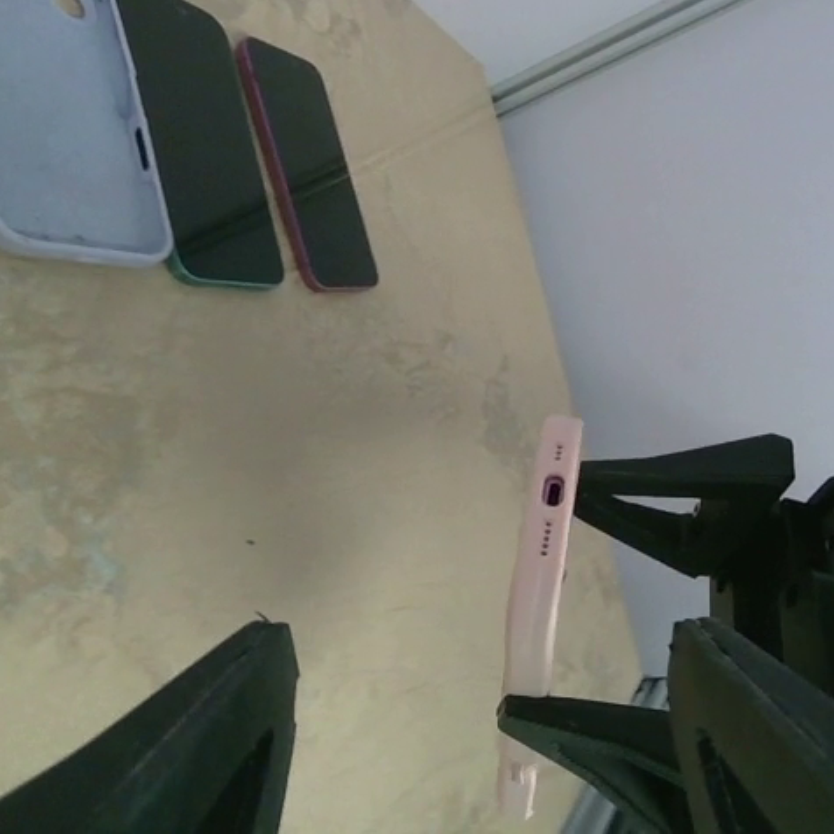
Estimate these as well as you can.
How far ahead of the fingertips is the pink case @ [542, 558], measured along the gripper's pointing direction? Answer: 3 in
left or right to line up w/ the pink case @ [542, 558]? Answer: right
how much do i slide the jaws over and up or down so they're lined up on the phone case @ [51, 134] Answer: left: 7 in, up: 2 in
How far in front of the tool tip does the phone case @ [51, 134] sit along the tool axis, ignoring sideways offset? Answer: 8 in
